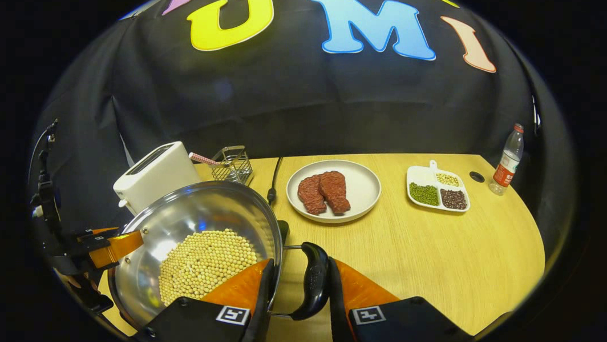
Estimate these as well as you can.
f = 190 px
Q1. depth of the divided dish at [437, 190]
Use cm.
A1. The divided dish at [437, 190] sits about 35 cm away.

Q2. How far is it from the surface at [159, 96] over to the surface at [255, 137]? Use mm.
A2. Just about 478 mm.

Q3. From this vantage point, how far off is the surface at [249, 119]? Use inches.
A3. About 22 in.

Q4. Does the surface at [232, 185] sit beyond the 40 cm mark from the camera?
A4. No.

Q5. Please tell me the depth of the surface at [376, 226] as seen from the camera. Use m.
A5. It's roughly 0.32 m from the lens.

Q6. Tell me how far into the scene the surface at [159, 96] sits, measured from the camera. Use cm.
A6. Roughly 51 cm.

